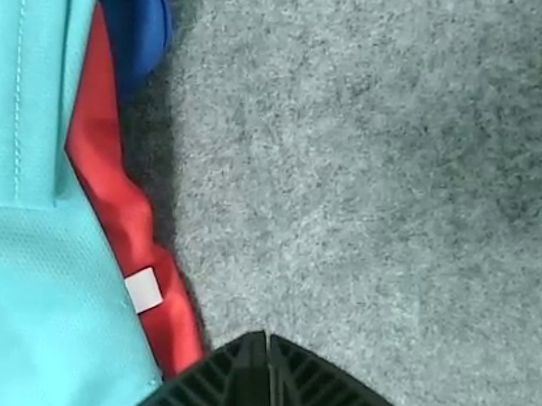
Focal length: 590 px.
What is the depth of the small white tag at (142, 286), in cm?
20.7
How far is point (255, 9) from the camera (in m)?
0.203
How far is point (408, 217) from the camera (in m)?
0.197
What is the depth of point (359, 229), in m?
0.201
